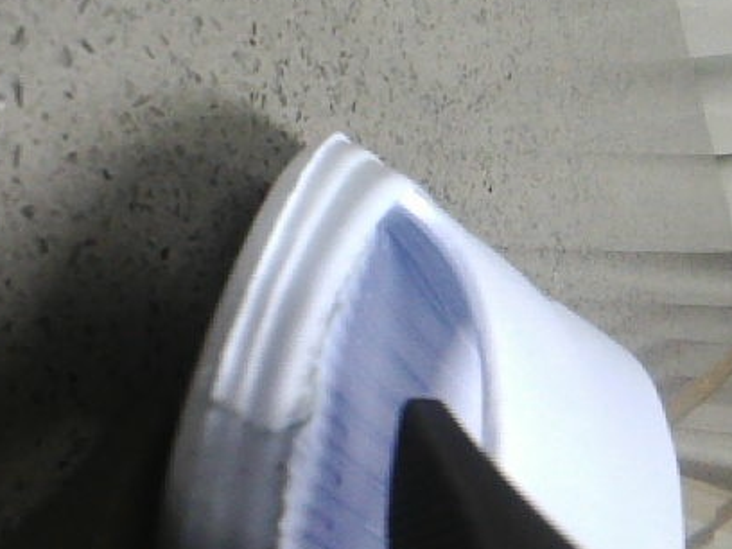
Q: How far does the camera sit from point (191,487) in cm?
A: 11.5 centimetres
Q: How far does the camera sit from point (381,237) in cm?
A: 15.3 centimetres
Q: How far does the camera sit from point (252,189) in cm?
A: 17.0 centimetres
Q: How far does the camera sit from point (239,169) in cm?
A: 16.6 centimetres
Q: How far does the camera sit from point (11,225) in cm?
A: 12.0 centimetres
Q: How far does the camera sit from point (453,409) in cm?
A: 16.1 centimetres
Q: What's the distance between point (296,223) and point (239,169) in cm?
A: 3.1 centimetres
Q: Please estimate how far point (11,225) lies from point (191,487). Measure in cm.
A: 4.4 centimetres
